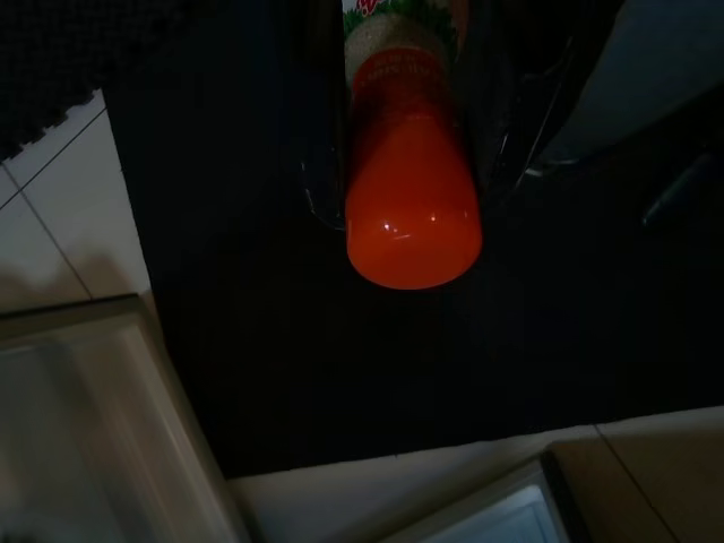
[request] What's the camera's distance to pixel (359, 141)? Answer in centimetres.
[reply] 8.1 centimetres
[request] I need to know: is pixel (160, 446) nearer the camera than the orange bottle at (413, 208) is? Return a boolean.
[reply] False
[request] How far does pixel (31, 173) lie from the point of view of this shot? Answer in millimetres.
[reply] 772 millimetres
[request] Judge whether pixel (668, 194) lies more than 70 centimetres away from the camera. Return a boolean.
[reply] False
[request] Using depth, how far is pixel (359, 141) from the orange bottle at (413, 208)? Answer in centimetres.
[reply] 1.9 centimetres
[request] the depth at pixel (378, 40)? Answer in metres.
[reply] 0.100 metres
